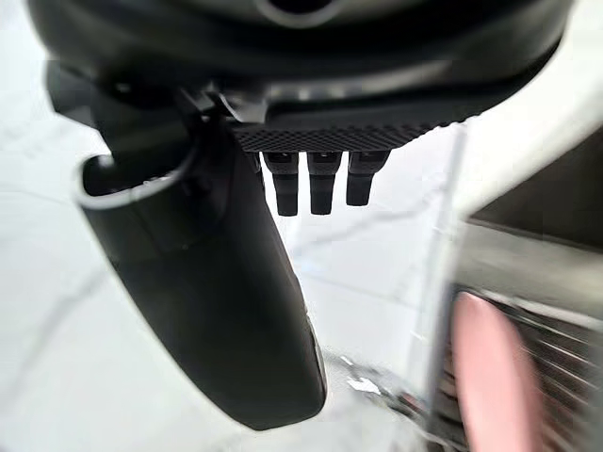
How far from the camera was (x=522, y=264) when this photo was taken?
362mm

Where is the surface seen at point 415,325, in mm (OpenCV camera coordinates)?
(204, 179, 523)

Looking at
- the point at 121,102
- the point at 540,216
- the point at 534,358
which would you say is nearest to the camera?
the point at 121,102

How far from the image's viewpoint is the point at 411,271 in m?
0.535

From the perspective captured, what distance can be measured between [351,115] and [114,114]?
0.045 metres

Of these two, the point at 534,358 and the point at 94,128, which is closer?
the point at 94,128

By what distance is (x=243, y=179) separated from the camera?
0.199 feet

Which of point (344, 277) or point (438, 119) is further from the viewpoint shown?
point (344, 277)

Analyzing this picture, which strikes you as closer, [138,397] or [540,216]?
[540,216]

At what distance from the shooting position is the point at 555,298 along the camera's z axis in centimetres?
34.7

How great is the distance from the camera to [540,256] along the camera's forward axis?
356mm

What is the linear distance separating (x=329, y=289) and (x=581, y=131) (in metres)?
0.456

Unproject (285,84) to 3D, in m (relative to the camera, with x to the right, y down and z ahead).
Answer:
(-0.004, -0.026, 0.052)

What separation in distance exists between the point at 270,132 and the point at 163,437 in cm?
73.9

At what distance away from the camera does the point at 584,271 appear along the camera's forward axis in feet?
1.124

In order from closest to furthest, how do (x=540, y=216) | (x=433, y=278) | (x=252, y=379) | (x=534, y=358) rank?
1. (x=252, y=379)
2. (x=534, y=358)
3. (x=540, y=216)
4. (x=433, y=278)

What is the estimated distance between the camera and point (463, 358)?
339 mm

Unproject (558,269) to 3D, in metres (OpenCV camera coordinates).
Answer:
(0.316, 0.051, 0.350)

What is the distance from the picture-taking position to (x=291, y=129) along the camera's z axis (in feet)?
0.215

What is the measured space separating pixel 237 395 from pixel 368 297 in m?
0.500

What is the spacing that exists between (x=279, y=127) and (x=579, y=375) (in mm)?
264

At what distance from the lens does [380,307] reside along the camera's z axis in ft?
1.778

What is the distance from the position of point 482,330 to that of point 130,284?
335 millimetres
